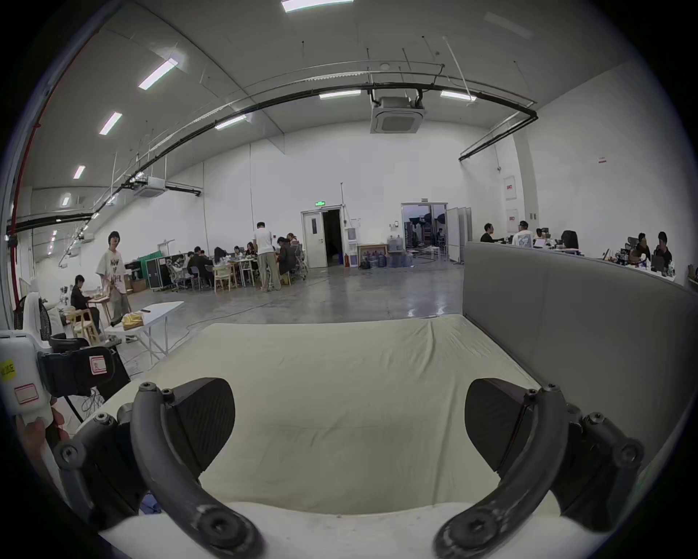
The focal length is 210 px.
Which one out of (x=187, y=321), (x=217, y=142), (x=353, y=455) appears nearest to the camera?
(x=353, y=455)

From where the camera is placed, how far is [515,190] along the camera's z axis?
519.2 centimetres

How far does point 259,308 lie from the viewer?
342.3 cm

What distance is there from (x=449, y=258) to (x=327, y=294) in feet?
16.523

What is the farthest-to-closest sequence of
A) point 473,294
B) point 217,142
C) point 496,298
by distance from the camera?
1. point 217,142
2. point 473,294
3. point 496,298

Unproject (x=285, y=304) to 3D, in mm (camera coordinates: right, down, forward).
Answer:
(-1151, 439, 3595)

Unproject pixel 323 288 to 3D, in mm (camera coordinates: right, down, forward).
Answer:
(-554, 191, 4491)

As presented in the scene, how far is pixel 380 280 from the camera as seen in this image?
481.3 centimetres

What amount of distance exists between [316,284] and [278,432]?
14.680 ft

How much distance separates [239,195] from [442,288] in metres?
7.540

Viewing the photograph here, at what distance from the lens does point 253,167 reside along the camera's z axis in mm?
6547

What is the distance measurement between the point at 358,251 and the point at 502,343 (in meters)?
5.951

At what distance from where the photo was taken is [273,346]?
1.117 m

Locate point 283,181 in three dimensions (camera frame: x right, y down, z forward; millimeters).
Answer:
(-2337, -3511, 6631)

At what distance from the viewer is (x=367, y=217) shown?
677.1cm

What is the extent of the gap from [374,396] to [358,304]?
2.643 meters

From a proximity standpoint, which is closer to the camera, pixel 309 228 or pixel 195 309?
pixel 195 309

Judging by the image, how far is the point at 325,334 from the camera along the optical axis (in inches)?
49.38

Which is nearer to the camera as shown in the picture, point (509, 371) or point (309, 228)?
point (509, 371)

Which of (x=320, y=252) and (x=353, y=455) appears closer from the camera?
(x=353, y=455)

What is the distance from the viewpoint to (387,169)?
6357mm

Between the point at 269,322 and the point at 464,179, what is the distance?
299.21 inches

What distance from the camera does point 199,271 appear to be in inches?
189.14
